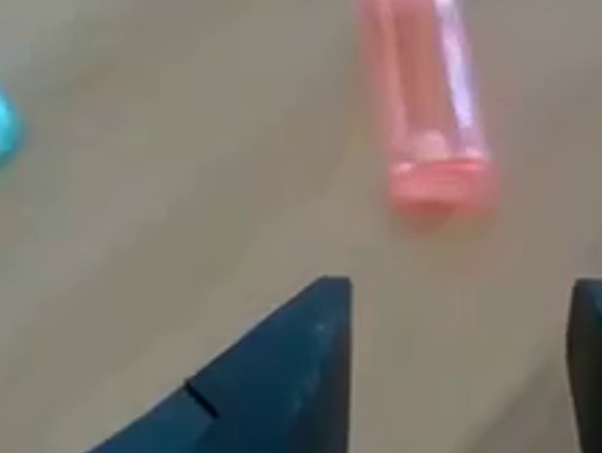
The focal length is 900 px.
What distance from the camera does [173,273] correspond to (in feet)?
0.64

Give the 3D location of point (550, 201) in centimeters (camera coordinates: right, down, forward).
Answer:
(5.4, -0.5, 19.0)

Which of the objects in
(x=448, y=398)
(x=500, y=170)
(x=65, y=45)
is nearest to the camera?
(x=448, y=398)

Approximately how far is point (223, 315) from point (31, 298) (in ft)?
0.13

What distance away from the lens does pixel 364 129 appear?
0.674 ft

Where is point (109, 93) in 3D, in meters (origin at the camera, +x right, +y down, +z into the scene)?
(-0.046, -0.032, 0.220)

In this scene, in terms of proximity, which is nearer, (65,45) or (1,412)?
(1,412)

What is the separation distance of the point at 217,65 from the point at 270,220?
0.05m

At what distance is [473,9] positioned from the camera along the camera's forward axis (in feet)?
0.71

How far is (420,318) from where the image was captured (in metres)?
0.18

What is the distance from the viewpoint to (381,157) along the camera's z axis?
201 mm

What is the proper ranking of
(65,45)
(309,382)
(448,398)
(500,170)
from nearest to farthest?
1. (309,382)
2. (448,398)
3. (500,170)
4. (65,45)

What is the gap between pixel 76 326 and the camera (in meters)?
0.19

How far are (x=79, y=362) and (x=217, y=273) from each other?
0.03m

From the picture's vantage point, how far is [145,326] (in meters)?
0.19

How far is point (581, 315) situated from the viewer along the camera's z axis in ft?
0.32

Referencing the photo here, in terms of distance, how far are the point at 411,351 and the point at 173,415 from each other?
0.365 ft

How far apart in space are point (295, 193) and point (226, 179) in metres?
0.02

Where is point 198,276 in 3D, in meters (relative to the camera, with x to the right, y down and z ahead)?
(-0.021, 0.010, 0.193)

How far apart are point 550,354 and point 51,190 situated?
11.6cm

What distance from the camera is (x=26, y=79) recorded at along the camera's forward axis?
0.741 ft

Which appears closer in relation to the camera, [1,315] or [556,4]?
[1,315]

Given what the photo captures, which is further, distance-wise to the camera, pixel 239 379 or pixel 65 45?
pixel 65 45
